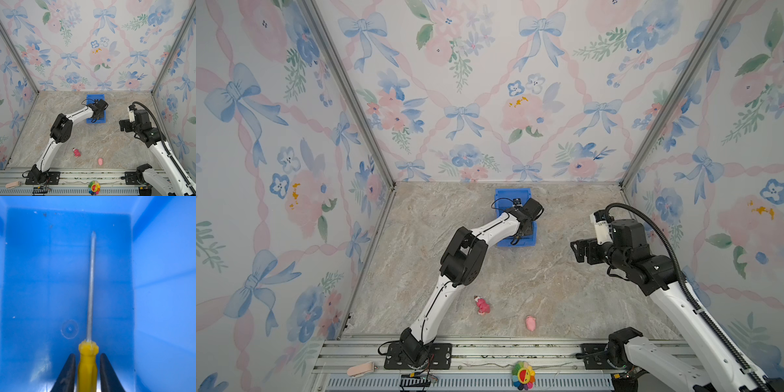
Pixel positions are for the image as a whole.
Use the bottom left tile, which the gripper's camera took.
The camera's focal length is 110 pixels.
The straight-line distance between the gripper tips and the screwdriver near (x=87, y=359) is 6 mm.
